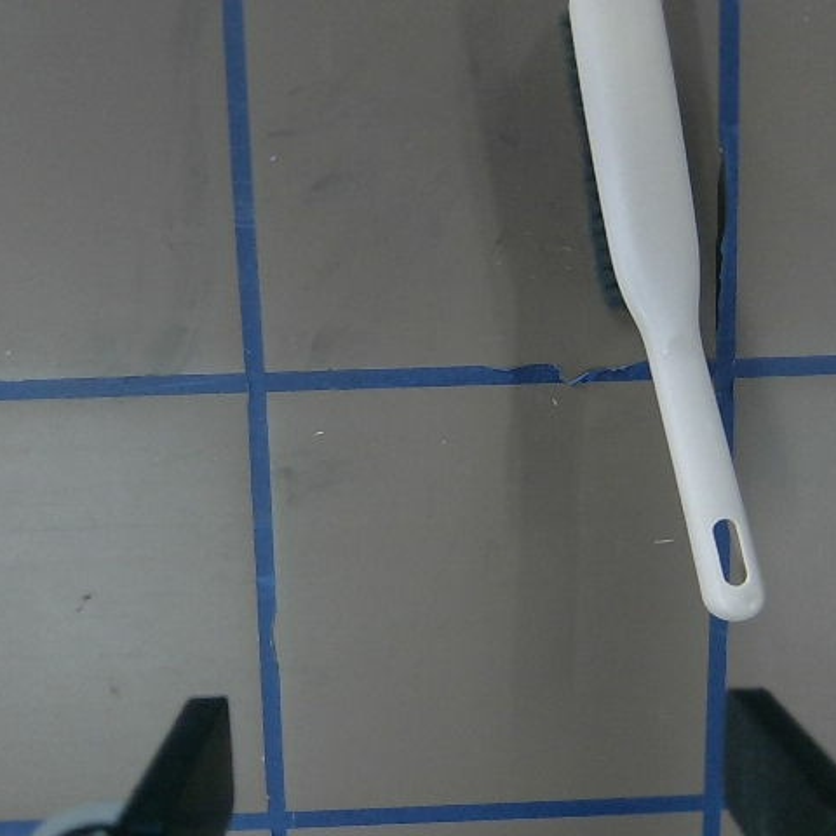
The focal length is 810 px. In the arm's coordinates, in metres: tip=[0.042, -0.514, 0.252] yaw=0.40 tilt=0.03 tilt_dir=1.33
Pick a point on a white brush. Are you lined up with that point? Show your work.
White brush: at (627, 87)
Going straight down, the gripper lands at: (430, 496)
Error right in the image ≈ 0.083 m
Error up in the image ≈ 0.184 m
Image right, in the arm's axes = (cos(yaw), sin(yaw)) = (cos(0.40), sin(0.40)) = (0.921, 0.389)
Image up, in the arm's axes = (-sin(yaw), cos(yaw)) = (-0.389, 0.921)
Move = error right × image right + error up × image up = 0.083 × (0.921, 0.389) + 0.184 × (-0.389, 0.921) = (0.005, 0.202) m
Goal = tip + move = (0.042, -0.514) + (0.005, 0.202) = (0.047, -0.312) m
Distance to move = √(0.005² + 0.202²) = 0.202 m
Lined up (within 0.02 m)? 0.202 ≥ 0.02, so no
